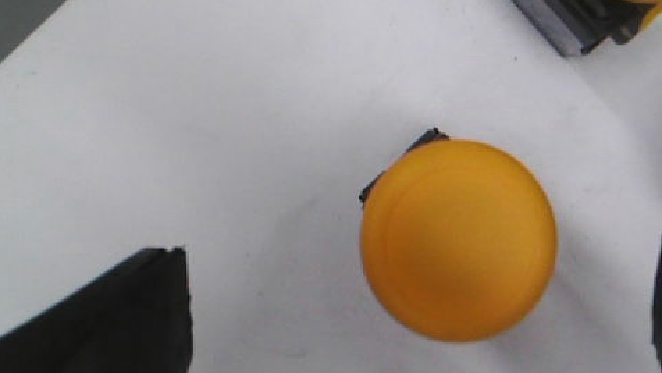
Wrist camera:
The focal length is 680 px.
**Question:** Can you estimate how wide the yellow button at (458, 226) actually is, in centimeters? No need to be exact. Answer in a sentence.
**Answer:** The real-world width of the yellow button at (458, 226) is close to 4 cm.

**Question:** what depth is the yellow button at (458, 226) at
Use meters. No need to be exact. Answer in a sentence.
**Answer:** The depth of the yellow button at (458, 226) is 0.13 m.

